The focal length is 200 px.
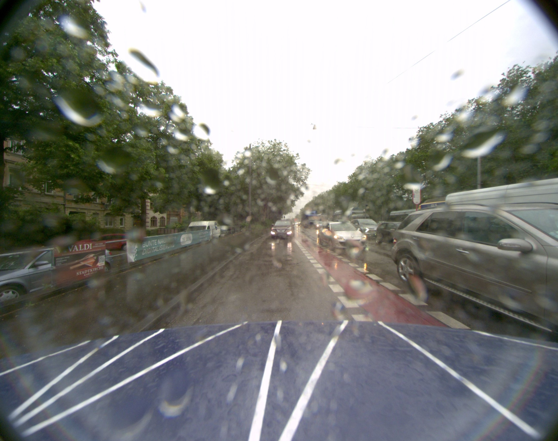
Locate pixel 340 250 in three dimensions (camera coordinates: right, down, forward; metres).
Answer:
(2.89, 1.35, 9.35)

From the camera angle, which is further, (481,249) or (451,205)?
(451,205)

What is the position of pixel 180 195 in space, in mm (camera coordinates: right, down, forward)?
(-10028, -2737, 19824)

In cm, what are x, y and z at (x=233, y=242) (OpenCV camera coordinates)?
(-339, 143, 1408)

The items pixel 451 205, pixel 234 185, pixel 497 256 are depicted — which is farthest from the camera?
pixel 234 185

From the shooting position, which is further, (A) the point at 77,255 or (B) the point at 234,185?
(B) the point at 234,185

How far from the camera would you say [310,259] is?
839cm

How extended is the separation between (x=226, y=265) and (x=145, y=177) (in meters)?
8.19

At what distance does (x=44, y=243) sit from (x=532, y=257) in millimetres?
26141

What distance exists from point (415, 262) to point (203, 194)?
29.2 metres

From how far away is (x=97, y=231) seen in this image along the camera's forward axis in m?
20.5

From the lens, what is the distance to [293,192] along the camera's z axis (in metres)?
48.1

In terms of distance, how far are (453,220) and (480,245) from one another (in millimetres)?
555

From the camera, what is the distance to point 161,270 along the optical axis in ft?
24.9

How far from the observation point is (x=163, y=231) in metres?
39.1

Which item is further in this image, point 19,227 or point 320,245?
point 19,227

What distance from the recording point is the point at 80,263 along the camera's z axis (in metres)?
4.45

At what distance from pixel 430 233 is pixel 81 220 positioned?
85.9ft

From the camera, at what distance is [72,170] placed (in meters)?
7.57

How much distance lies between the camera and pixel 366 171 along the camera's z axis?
204 ft

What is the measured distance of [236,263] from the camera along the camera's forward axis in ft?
26.1

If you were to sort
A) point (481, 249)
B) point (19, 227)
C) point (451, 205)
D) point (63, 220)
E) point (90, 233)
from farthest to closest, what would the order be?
point (90, 233)
point (63, 220)
point (19, 227)
point (451, 205)
point (481, 249)

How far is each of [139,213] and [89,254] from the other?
69.6 feet
